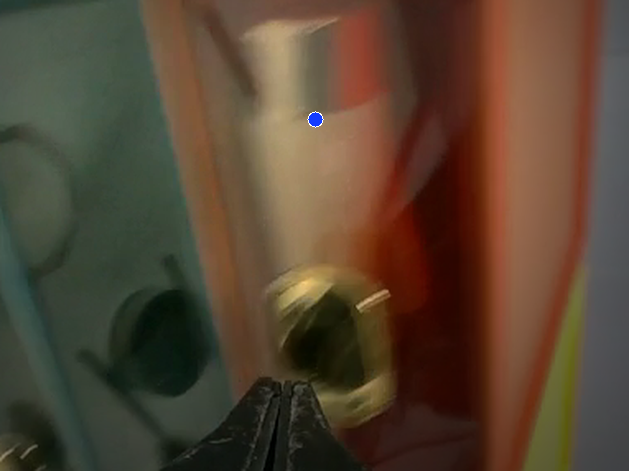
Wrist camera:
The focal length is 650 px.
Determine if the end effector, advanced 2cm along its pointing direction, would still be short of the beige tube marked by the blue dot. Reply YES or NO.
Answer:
YES
